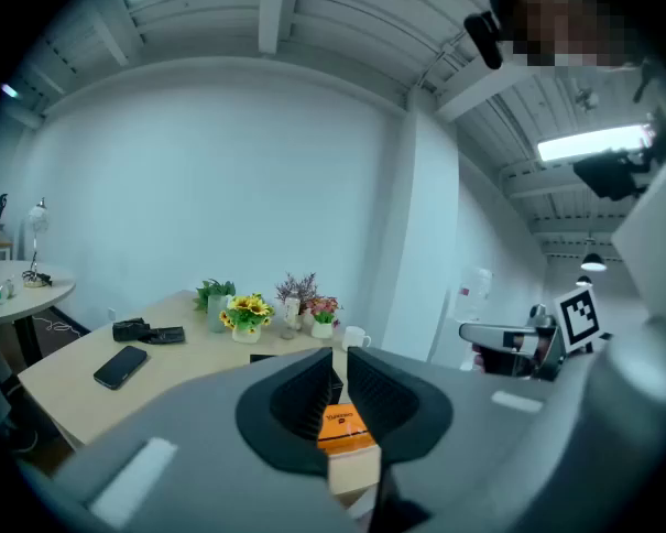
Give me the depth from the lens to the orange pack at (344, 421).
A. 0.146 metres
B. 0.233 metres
B. 0.233 metres
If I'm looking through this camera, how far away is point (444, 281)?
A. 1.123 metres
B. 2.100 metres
A. 1.123 metres
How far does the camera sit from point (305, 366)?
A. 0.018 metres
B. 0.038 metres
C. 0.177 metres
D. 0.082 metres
D. 0.082 metres
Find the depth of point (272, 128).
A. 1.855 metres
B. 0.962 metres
B. 0.962 metres
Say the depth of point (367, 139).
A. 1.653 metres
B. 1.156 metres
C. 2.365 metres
B. 1.156 metres
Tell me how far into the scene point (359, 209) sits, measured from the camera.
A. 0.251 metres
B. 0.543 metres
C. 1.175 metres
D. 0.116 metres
C. 1.175 metres
